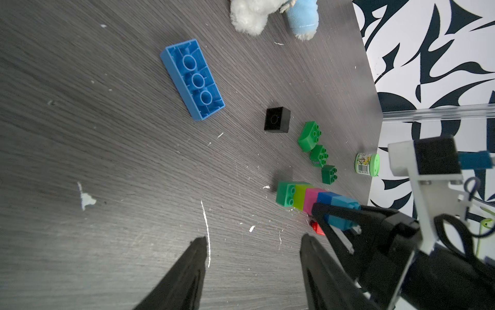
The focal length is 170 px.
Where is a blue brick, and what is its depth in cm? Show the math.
Location: (183, 58)
Edges: (176, 87), (210, 72)
Apparent size = sqrt((210 - 176)^2 + (87 - 72)^2) = 37 px
Actual size ≈ 3.6 cm
Depth = focal length * actual size / apparent size = 170 * 3.6 / 37 = 16.5 cm
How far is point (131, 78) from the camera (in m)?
0.15
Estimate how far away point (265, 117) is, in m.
0.26
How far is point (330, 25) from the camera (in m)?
0.39
